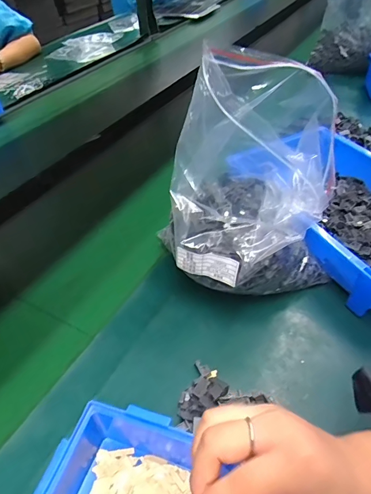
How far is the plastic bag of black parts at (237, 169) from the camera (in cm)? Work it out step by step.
Endpoints: (246, 47), (246, 294)
Physical size ≈ 27.8 cm
Size in pixels = 294 − 47 = 247 px
Focal length ≈ 370 px
Depth = focal length × physical size ÷ size in pixels = 370 × 27.8 ÷ 247 = 41.6 cm
